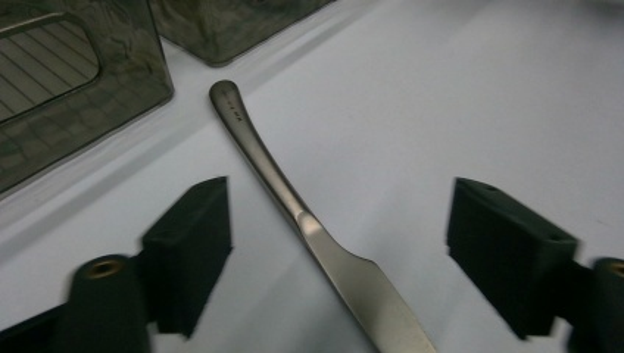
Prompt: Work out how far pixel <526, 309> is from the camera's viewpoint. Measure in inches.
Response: 2.7 in.

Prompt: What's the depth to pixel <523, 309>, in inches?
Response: 2.7 in.

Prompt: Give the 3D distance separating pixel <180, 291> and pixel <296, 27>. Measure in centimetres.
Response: 23.4 cm.

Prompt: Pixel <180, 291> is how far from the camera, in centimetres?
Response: 6.3 cm.

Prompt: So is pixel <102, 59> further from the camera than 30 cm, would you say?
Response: No.

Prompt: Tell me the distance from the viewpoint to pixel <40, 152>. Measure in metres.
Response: 0.146 m.

